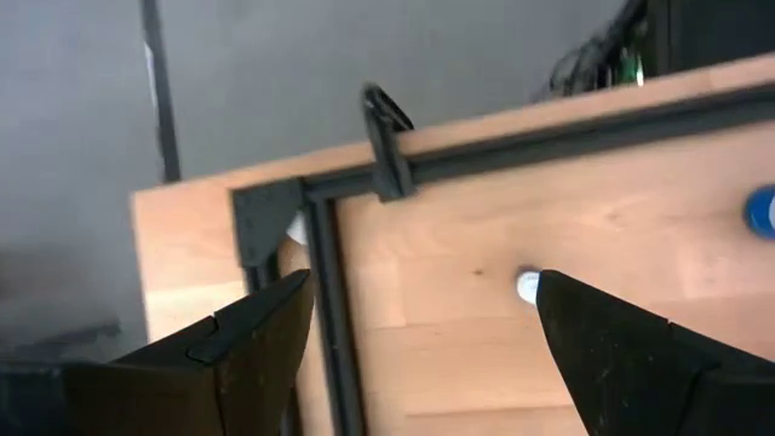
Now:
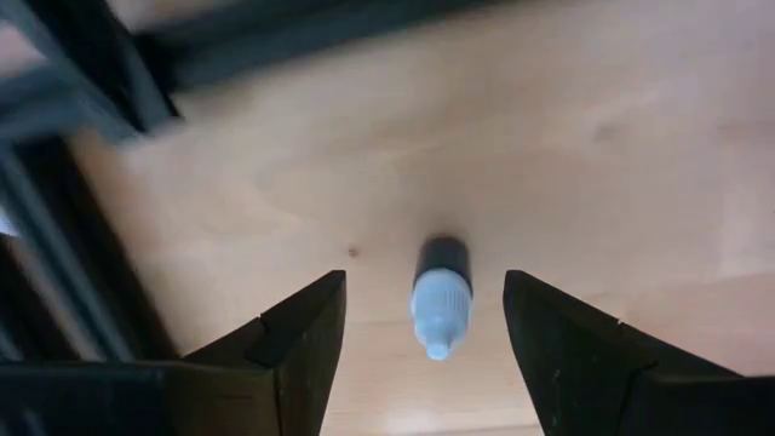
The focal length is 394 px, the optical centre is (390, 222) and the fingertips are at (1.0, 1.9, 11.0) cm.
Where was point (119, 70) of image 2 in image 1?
[399, 169]
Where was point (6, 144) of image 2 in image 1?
[323, 197]
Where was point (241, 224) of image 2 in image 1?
[417, 252]
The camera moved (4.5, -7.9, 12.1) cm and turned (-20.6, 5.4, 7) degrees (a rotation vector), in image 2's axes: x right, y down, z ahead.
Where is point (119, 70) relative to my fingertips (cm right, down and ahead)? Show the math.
Match in image 1: (399, 169)
Lens distortion: small
Without the rotation = (399, 169) rotated by (20.6, -5.4, -7) degrees = (343, 12)
Disparity in x = 343 - 119 = 224 px
Pixels from centre = 343 - 390 = -47 px
Depth = (focal length * move right - pixels from centre * move ahead) / disparity = (394 * 4.5 - (-47) * 12.1) / 224 = (1773 - (-568.7)) / 224 = 2341.7 / 224 = 10.5 cm
Right of the camera ~ -7.4 cm
Down from the camera ~ -4.1 cm
From the fingertips = (right, down, depth) - fingertips = (-7.4, -4.1, 10.5) - (1.0, 1.9, 11.0) = (-8.4, -6.0, -0.5) cm
Between the fingers? no
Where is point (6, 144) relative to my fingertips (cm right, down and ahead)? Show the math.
Match in image 1: (323, 197)
Lens distortion: small
Without the rotation = (323, 197) rotated by (20.6, -5.4, -7) degrees = (263, 55)
Disparity in x = 263 - 6 = 257 px
Pixels from centre = 263 - 390 = -127 px
Depth = (focal length * move right - pixels from centre * move ahead) / disparity = (394 * 4.5 - (-127) * 12.1) / 257 = (1773 - (-1536.7)) / 257 = 3309.7 / 257 = 12.9 cm
Right of the camera ~ -12.8 cm
Down from the camera ~ -2.6 cm
From the fingertips = (right, down, depth) - fingertips = (-12.8, -2.6, 12.9) - (1.0, 1.9, 11.0) = (-13.8, -4.5, 1.9) cm
Between the fingers? no
